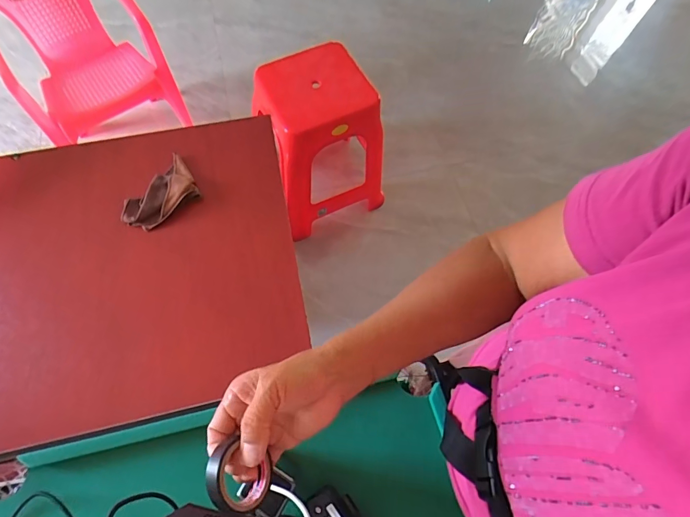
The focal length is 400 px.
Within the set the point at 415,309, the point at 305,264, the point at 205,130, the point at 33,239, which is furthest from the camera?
the point at 305,264

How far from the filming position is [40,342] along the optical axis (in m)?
0.70

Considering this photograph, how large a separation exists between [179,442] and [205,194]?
494 millimetres

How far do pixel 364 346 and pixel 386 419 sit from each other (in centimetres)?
30.0

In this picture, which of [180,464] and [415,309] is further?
[180,464]

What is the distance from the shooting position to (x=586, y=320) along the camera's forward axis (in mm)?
262

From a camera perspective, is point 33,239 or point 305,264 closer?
point 33,239

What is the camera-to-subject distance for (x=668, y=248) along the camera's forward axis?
0.745 feet

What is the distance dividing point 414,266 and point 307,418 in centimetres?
121.6

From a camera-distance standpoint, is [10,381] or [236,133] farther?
[236,133]

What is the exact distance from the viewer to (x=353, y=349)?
336mm

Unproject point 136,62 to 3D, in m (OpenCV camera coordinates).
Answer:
(-0.761, -0.715, 1.376)

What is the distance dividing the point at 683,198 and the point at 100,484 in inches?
27.40

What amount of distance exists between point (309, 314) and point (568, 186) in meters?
1.03

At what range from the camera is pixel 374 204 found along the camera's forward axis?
146.5 cm

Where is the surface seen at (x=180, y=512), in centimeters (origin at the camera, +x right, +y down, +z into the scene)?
(-13.0, 20.0, 30.0)

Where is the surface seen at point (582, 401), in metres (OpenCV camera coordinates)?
(0.137, 0.084, 0.250)

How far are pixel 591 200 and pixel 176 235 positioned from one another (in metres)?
0.67

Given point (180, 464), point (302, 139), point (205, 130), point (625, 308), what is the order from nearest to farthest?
point (625, 308) → point (180, 464) → point (205, 130) → point (302, 139)

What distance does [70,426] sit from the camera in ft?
2.24

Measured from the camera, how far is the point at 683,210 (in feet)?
0.74

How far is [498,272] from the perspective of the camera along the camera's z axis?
0.36 m

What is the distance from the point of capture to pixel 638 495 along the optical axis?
218 millimetres
